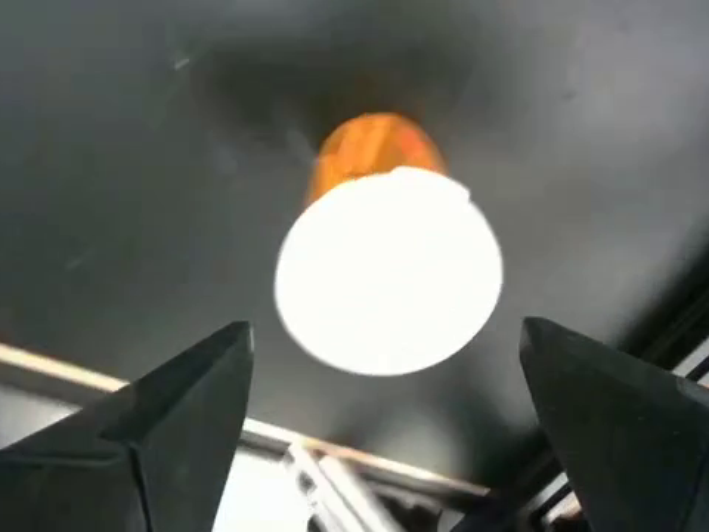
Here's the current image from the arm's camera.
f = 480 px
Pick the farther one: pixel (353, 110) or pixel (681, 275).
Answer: Pixel (681, 275)
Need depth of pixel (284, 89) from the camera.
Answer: 14.7 cm
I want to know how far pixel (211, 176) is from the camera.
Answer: 16.4 cm
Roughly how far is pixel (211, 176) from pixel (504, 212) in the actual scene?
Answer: 10.1 cm
